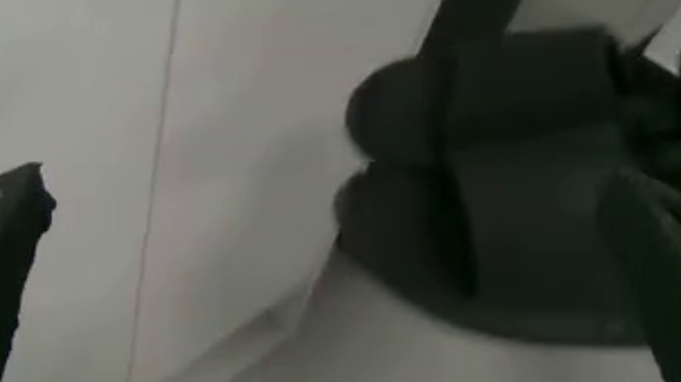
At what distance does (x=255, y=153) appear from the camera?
0.40 m

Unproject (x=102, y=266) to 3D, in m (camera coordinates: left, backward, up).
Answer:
(0.114, -0.341, -0.036)

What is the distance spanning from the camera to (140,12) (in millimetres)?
283

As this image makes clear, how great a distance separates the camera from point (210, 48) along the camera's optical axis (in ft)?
1.07

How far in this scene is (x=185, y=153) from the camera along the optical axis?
1.153 ft

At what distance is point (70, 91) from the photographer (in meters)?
0.27

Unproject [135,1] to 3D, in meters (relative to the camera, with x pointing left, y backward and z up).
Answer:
(0.079, -0.279, 0.073)

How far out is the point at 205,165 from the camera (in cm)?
36.8

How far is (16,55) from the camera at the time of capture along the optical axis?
0.24 m

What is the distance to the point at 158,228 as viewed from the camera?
1.192ft

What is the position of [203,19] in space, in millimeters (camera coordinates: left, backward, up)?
(60, -316, 74)

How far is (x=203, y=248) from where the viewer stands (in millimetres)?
411
